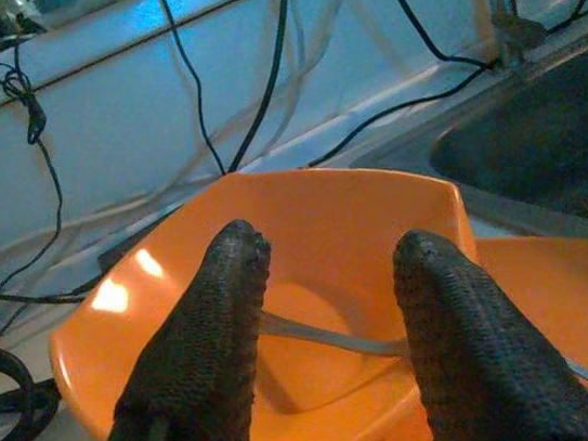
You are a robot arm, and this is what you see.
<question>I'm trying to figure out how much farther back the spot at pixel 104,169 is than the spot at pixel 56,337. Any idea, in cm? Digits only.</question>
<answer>24.7</answer>
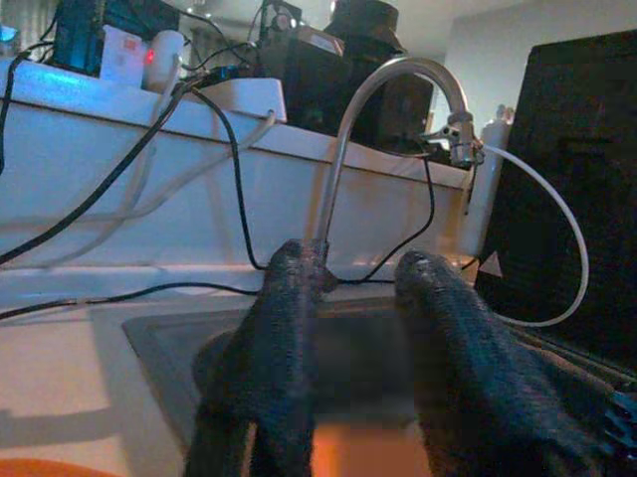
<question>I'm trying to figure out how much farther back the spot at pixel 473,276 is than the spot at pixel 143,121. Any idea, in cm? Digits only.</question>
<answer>32.4</answer>
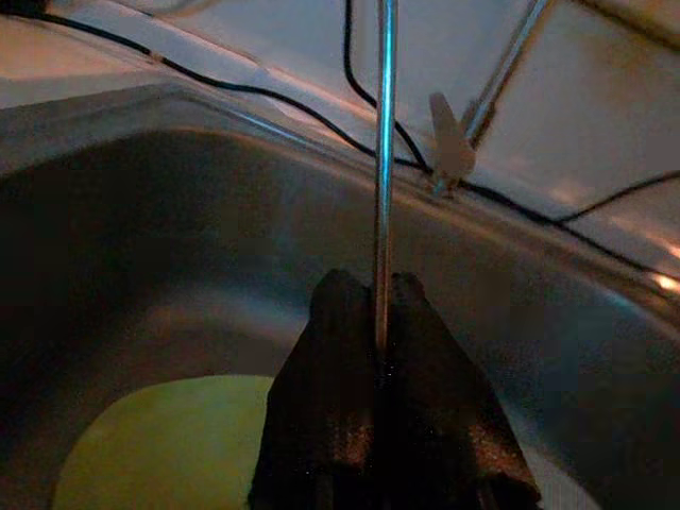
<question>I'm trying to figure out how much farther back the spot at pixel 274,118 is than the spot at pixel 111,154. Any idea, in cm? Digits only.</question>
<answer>15.7</answer>
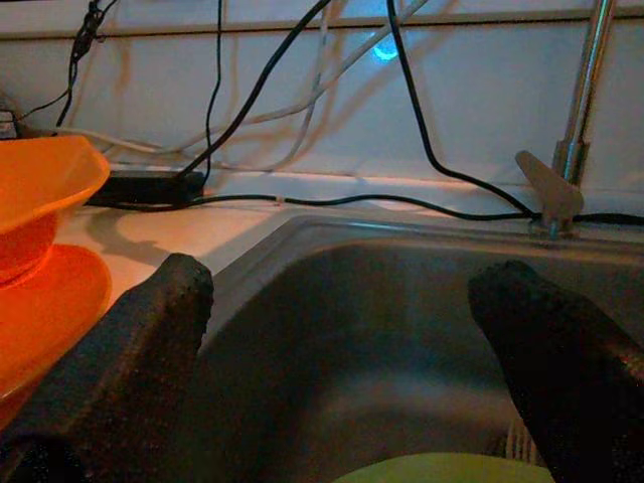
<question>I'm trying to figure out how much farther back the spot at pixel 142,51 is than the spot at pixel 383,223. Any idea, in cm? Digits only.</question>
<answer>9.6</answer>
